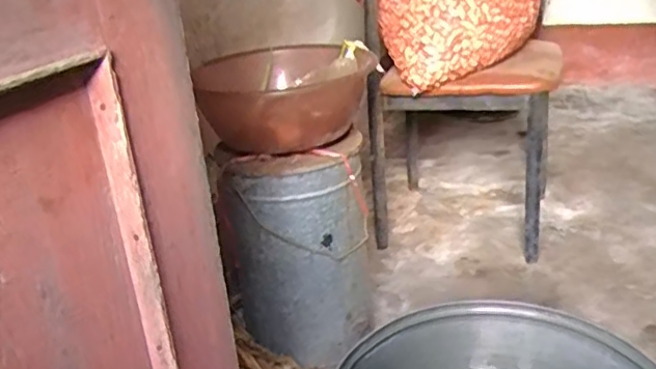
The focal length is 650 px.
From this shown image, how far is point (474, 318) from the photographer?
705 millimetres

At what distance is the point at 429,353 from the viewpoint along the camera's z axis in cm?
69.6

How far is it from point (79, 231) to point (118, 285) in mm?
64

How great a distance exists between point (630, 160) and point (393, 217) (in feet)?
2.535

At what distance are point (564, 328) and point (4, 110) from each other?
0.562 meters

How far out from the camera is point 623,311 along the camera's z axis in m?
1.286

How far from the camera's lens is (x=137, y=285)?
0.543 m

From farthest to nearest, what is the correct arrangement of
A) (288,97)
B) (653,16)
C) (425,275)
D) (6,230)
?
(653,16)
(425,275)
(288,97)
(6,230)

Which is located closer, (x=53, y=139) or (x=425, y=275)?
(x=53, y=139)

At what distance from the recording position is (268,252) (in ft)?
3.660

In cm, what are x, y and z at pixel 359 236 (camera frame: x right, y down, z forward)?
(5.7, 9.4, 116.4)

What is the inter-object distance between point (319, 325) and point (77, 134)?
79.1 centimetres

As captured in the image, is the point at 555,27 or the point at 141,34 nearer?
the point at 141,34

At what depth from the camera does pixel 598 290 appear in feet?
4.487

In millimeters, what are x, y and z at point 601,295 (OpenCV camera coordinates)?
(567, 231, 1346)

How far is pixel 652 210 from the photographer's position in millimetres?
1633

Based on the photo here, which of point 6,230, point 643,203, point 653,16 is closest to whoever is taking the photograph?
point 6,230

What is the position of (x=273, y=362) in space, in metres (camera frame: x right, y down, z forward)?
(-0.094, 0.307, 1.119)

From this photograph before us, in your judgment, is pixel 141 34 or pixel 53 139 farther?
pixel 141 34

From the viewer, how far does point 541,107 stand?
1335 millimetres

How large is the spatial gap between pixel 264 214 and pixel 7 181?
66.9 centimetres

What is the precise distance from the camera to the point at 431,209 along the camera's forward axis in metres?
1.758

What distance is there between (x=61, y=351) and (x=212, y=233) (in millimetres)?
185
